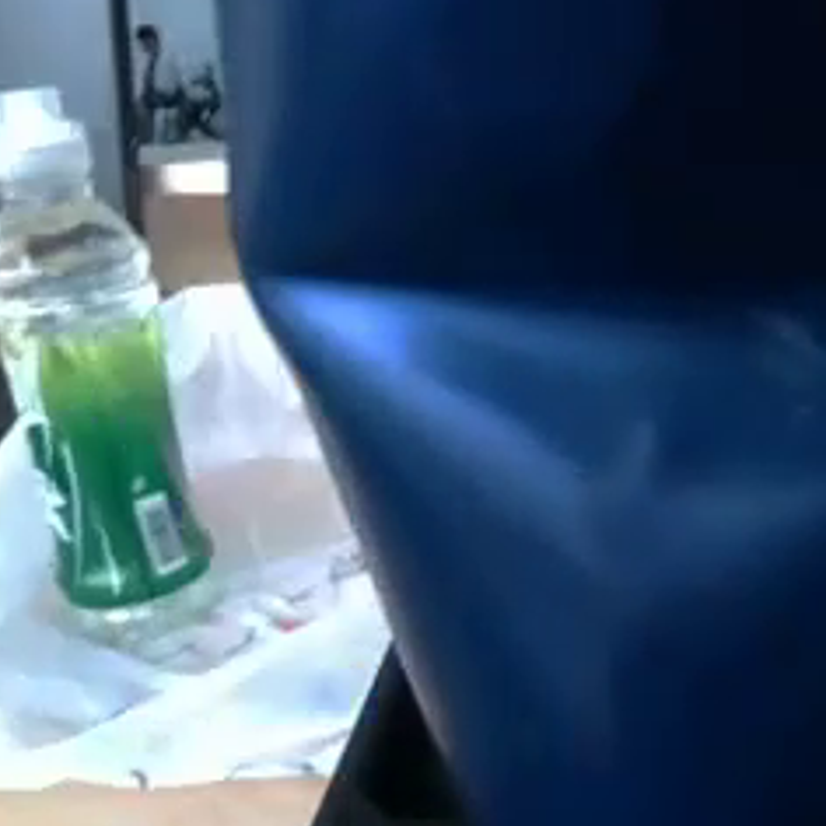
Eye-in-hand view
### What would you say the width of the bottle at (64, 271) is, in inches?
2.5 inches

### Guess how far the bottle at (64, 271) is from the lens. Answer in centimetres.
48.4 centimetres

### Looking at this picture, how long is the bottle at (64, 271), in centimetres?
24.5 centimetres

